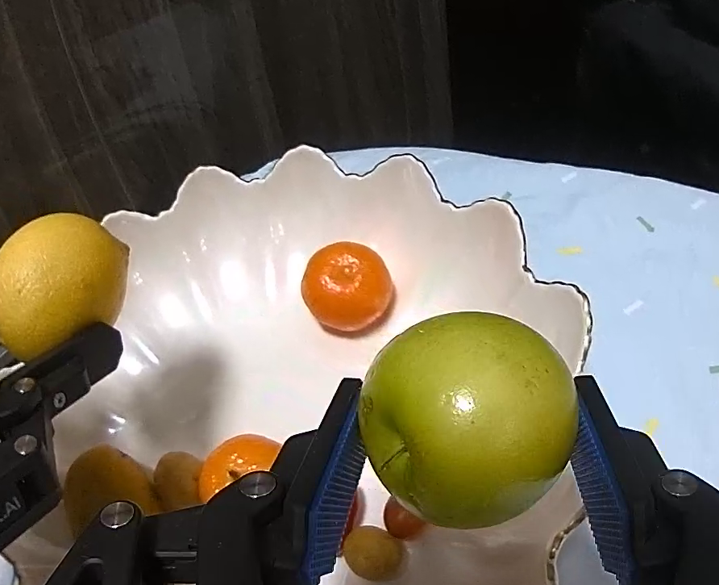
Please tell me the depth of the spot at pixel [301, 401] as seen from the camera.
1. 11.1 centimeters 2. 24.4 centimeters
2
Compute the depth of the green apple @ [468, 419] in camera coordinates.
1. 4.3 centimeters 2. 8.5 centimeters
2
Tell me how far into the scene the spot at pixel [421, 264] sits, measured from the camera.
1. 50.8 centimeters 2. 25.4 centimeters
2
Find the depth of the spot at pixel [106, 144].
1. 40.1 centimeters 2. 19.1 centimeters
1
What's the range from the camera to the spot at pixel [79, 9]?
1. 144.2 centimeters 2. 31.4 centimeters 3. 14.7 centimeters 4. 67.3 centimeters
2
Is the spot at pixel [696, 385] nearer the camera than the spot at pixel [300, 570] is?
1. No 2. Yes
1
